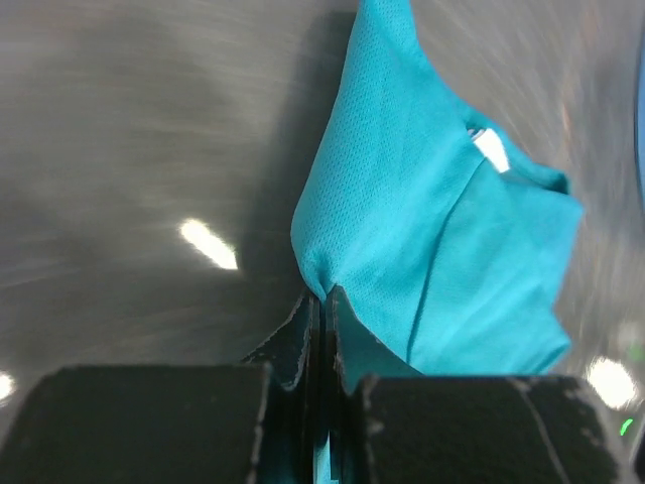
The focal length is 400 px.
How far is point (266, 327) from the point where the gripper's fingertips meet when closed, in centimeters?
2.8

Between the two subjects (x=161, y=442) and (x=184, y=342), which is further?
(x=184, y=342)

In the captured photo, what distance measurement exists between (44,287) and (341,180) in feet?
0.320

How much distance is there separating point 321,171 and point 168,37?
0.066 meters

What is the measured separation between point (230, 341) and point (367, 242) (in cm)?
6.4

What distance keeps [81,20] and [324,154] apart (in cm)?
8.3

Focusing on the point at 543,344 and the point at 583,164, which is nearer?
the point at 543,344

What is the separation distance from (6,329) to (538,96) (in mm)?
292

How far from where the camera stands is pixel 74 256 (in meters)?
0.118

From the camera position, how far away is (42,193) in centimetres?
11.3

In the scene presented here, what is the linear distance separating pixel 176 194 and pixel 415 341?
121 mm

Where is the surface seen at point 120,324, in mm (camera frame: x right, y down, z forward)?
(-67, 26, 127)

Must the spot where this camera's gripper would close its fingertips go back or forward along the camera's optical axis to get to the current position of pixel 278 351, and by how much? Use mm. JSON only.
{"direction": "back", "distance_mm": 66}

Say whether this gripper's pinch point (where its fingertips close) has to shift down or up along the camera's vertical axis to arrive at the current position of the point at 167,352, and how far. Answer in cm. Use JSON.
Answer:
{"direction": "down", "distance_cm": 1.9}

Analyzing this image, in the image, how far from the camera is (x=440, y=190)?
0.182 m

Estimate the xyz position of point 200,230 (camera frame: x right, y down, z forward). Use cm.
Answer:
(-4.5, -0.5, 13.9)

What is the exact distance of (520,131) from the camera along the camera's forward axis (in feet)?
0.794

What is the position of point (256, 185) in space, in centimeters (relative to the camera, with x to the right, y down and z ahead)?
(-2.7, -2.2, 14.9)

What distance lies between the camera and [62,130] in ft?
0.375

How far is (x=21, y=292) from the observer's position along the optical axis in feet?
0.367

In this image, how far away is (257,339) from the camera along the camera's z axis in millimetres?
154

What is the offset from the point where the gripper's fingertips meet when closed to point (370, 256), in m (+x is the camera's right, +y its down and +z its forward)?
(0.018, -0.013, 0.008)

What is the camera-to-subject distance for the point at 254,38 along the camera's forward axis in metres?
0.144

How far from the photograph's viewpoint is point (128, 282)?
127mm

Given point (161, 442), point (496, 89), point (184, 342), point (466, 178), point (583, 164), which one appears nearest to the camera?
point (161, 442)

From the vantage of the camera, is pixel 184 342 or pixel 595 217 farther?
pixel 595 217

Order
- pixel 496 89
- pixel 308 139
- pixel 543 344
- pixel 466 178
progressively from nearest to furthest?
1. pixel 308 139
2. pixel 466 178
3. pixel 496 89
4. pixel 543 344
